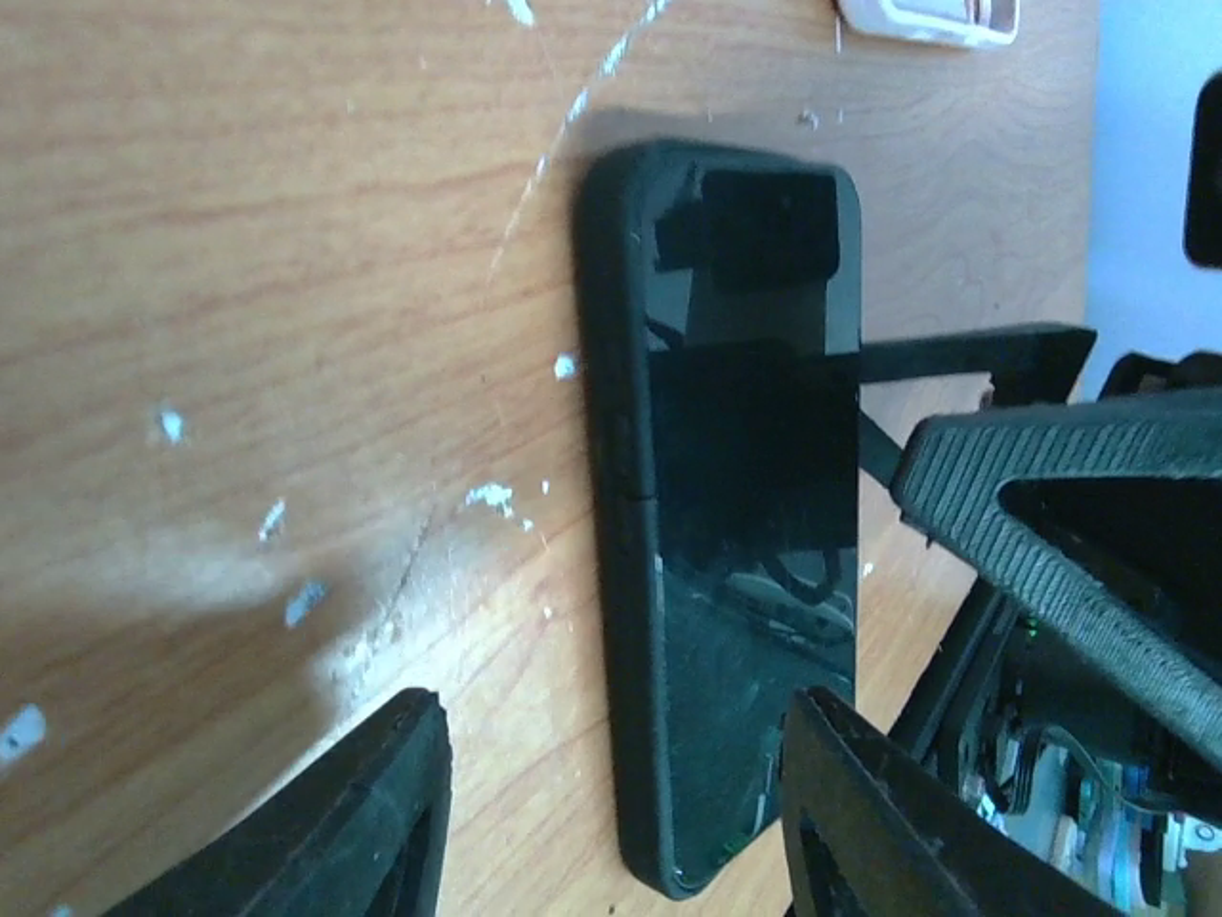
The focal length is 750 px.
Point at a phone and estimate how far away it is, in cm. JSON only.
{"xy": [718, 256], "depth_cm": 13.8}
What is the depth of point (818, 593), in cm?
18.3
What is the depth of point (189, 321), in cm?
8.1
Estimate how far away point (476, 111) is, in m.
0.108
